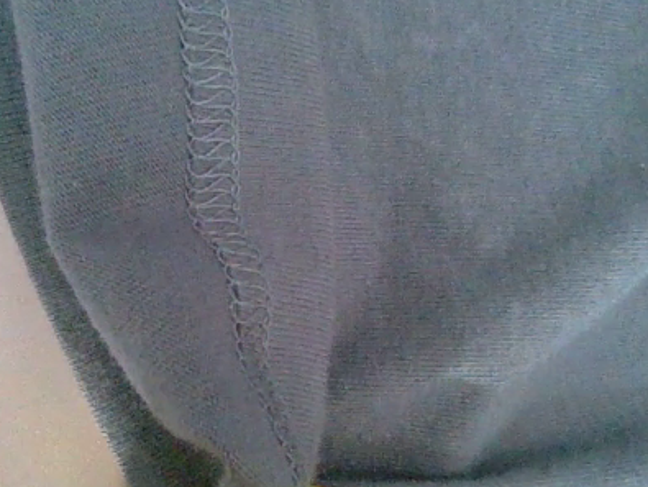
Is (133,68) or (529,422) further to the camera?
(529,422)

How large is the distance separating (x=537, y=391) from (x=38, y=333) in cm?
7.6

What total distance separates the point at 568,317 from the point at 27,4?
8.6 cm

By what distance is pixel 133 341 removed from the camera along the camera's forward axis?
0.074 metres

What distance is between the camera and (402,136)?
0.094 meters

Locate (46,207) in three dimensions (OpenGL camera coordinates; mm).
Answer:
(-32, 4, -73)

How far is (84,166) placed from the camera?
0.074 m

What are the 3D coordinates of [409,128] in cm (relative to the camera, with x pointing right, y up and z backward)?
(1.2, 1.6, -9.4)

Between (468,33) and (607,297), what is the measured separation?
4.7 cm

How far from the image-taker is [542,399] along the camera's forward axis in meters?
0.105

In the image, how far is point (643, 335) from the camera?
0.373 feet

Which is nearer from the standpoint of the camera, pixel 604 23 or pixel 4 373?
pixel 4 373

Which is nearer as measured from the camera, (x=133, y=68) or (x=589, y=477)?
(x=133, y=68)

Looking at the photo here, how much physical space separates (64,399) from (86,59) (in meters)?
0.044

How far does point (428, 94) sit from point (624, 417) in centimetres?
6.5

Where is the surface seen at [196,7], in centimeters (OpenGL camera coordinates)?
(-1.5, 2.8, -7.8)

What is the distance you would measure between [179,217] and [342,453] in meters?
0.042

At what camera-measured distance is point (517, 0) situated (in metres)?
0.099

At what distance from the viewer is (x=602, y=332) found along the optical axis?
110 mm

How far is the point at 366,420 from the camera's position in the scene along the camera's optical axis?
0.092m

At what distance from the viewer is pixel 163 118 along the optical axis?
0.077m
